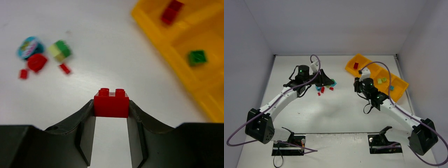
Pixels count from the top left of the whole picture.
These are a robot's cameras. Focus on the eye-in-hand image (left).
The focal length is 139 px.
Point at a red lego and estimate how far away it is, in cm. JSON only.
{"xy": [111, 103], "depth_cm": 12.5}
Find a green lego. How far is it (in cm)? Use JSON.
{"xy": [196, 57], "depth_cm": 30.8}
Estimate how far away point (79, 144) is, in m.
0.08
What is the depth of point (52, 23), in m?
0.38
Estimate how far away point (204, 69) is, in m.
0.32
